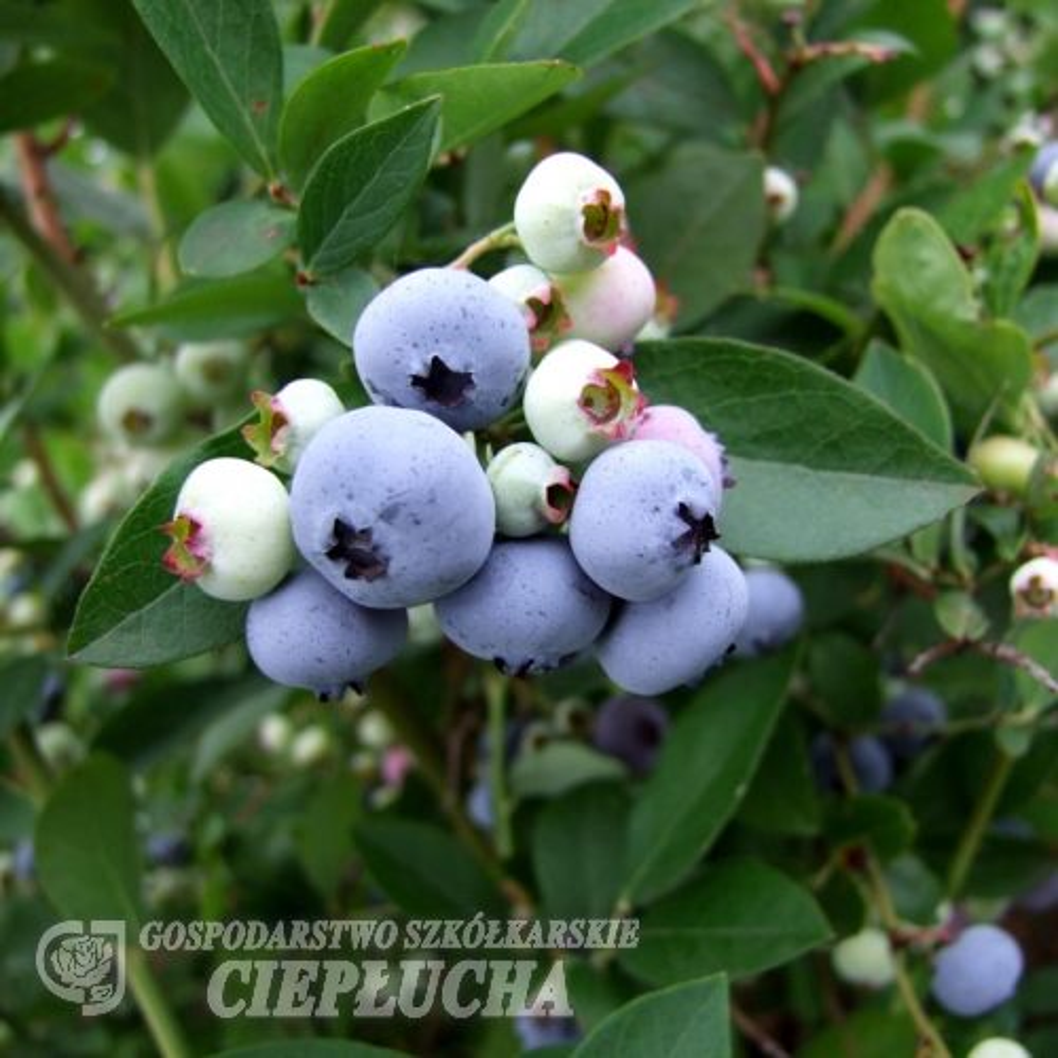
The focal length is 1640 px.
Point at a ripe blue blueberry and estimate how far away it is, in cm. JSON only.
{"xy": [392, 506], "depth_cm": 12.6}
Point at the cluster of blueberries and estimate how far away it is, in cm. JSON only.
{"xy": [470, 515], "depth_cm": 12.9}
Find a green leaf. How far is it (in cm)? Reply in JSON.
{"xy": [805, 449], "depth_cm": 15.2}
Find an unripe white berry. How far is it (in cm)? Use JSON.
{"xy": [231, 530], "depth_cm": 13.5}
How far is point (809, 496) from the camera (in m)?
0.151
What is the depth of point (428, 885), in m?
0.211
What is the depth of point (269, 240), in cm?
15.7
